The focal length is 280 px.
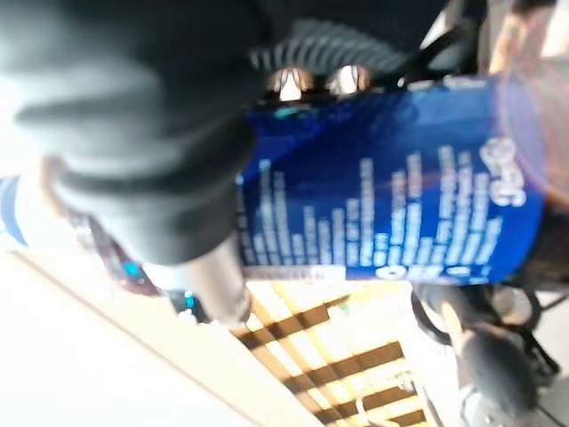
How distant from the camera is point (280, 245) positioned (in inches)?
3.77

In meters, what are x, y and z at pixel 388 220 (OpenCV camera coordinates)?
(0.038, -0.002, 0.091)

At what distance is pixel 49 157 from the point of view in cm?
8.3

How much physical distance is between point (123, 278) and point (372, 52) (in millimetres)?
108

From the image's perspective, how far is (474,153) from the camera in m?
0.072

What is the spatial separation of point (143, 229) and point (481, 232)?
87mm

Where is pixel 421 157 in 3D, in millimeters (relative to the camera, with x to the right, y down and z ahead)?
(43, -20, 81)

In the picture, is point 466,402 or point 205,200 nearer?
point 205,200

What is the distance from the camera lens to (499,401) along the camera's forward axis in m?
0.087

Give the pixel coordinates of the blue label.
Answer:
[382, 195]

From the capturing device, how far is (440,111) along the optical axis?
0.249ft

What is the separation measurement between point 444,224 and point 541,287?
0.039 meters

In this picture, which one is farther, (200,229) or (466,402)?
(466,402)

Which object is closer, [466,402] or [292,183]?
[292,183]

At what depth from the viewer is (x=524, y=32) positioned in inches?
4.53

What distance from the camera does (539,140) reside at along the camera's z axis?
0.070 meters

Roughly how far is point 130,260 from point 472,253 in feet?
0.351

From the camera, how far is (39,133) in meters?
0.054
